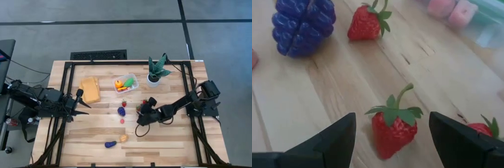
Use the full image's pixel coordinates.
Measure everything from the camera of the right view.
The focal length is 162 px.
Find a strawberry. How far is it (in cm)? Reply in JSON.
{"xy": [393, 126], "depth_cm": 10.4}
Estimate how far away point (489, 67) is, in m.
0.181
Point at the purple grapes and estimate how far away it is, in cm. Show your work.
Location: (303, 25)
Endpoints: (273, 28), (333, 28)
Size in the image = 333 − 273 = 60 px
True size ≈ 5.0 cm
Depth = focal length × true size ÷ size in the image = 162 × 5.0 ÷ 60 = 13.5 cm
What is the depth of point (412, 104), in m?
0.146
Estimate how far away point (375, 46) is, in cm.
17.3
